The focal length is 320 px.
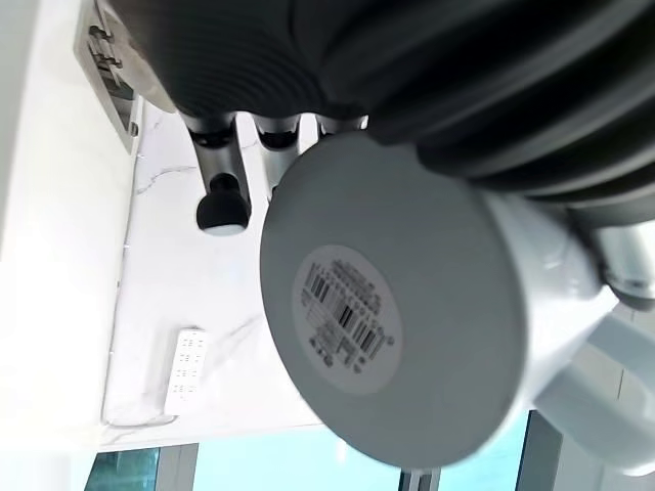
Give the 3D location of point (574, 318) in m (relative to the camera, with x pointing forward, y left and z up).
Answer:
(0.074, -0.055, -0.012)

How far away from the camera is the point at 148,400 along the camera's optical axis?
28.90 inches

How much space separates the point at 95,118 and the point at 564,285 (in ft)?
1.715

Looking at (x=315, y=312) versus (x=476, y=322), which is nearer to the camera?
(x=476, y=322)

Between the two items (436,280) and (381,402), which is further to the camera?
(381,402)

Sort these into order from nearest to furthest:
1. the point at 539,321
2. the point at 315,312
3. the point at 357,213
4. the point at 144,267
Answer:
the point at 539,321 < the point at 357,213 < the point at 315,312 < the point at 144,267

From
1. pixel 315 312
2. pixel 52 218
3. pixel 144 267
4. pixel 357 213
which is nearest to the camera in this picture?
pixel 357 213

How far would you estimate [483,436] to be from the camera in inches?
2.83

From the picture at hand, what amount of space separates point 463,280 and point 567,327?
2.7 centimetres

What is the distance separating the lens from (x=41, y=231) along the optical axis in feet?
0.989

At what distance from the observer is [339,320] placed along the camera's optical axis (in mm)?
100

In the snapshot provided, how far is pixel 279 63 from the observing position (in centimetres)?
6.3

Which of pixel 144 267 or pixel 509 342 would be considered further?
pixel 144 267

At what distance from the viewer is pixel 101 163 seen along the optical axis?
1.535 feet

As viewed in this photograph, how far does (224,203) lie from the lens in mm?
116

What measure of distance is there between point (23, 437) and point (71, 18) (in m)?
0.407

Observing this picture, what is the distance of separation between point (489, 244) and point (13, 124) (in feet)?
1.043

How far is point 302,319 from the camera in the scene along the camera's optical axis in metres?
0.114

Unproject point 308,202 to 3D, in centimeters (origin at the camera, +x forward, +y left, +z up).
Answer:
(9.9, 0.8, 1.9)

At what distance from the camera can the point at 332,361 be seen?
106 millimetres

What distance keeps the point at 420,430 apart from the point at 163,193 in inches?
29.63

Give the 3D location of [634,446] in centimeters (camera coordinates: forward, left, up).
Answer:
(7.8, -7.4, -4.5)

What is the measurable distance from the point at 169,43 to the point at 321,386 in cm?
10.5
